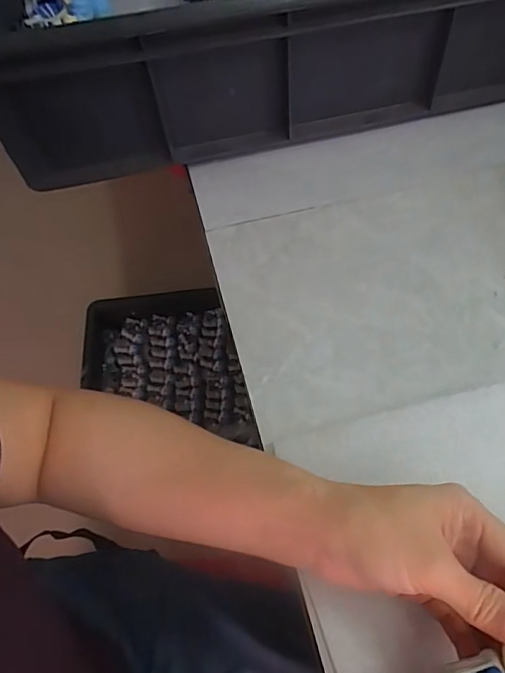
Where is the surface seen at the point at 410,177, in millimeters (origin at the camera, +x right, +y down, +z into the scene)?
(142, -137, 429)

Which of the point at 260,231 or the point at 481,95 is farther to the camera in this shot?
the point at 481,95

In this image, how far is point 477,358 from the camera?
331 mm

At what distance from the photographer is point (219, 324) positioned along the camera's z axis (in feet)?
3.98

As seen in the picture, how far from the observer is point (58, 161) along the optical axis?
0.42 metres

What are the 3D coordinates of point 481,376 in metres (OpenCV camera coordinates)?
(0.157, 0.028, 0.320)

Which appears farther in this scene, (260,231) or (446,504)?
(260,231)

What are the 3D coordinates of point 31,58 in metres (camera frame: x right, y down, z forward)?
(-0.139, -0.178, 0.348)

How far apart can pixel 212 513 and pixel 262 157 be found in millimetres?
315

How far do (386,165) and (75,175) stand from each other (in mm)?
262

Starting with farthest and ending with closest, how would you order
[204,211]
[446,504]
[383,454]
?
[204,211], [383,454], [446,504]

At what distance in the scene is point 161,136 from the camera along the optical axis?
1.407ft

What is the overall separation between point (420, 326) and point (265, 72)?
229mm

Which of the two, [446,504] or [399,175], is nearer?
[446,504]

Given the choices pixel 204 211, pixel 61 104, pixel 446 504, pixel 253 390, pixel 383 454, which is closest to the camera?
pixel 446 504

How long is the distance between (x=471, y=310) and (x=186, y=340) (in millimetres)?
891

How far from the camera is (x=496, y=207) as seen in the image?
0.41 m

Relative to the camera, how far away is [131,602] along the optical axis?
407 millimetres

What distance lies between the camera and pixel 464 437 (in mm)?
294

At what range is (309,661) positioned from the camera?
37.8cm

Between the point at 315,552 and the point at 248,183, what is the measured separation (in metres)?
0.31

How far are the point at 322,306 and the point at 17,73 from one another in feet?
0.84

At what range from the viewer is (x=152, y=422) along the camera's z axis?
0.979 ft
